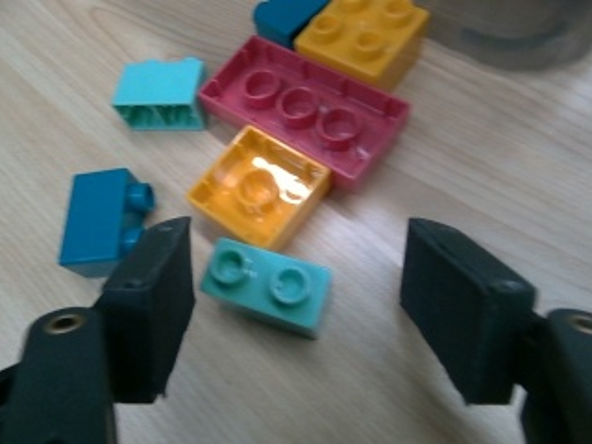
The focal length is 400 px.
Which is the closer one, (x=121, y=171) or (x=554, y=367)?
(x=554, y=367)

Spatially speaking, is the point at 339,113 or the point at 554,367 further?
the point at 339,113

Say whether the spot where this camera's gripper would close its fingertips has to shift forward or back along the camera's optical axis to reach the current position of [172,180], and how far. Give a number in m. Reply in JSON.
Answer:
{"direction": "forward", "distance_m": 0.027}

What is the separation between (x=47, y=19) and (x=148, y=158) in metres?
0.111

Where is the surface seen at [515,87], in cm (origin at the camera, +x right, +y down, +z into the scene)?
(7.2, -4.4, 13.8)

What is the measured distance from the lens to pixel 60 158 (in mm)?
151

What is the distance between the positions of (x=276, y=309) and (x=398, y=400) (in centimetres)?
4.0

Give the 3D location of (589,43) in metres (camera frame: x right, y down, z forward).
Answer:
(0.097, -0.060, 0.141)

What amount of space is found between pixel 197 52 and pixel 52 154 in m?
0.071

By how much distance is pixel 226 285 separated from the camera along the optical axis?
9.9cm

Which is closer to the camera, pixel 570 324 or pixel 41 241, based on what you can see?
pixel 570 324

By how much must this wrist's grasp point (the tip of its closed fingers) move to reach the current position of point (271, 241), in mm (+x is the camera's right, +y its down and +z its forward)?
(-7, -1, -3)

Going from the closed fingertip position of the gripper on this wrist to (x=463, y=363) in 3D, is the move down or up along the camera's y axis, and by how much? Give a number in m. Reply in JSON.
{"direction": "down", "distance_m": 0.019}

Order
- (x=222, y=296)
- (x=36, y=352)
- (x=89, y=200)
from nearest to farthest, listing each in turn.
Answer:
(x=36, y=352), (x=222, y=296), (x=89, y=200)

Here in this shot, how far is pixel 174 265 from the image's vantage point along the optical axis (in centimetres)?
7.9

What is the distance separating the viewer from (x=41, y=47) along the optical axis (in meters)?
0.179

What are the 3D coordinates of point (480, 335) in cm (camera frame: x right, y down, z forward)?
(3.0, 1.9, 6.9)

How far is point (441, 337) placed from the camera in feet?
0.264

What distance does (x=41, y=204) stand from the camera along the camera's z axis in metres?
0.143

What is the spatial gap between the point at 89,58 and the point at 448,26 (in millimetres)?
149

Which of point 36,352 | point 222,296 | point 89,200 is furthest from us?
point 89,200

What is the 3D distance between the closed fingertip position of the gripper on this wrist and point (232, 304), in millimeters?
25

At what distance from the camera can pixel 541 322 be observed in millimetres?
67

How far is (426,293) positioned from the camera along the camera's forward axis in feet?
0.279

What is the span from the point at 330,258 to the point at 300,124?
0.044m

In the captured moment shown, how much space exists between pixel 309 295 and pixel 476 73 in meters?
0.100

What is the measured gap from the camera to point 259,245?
4.38 inches
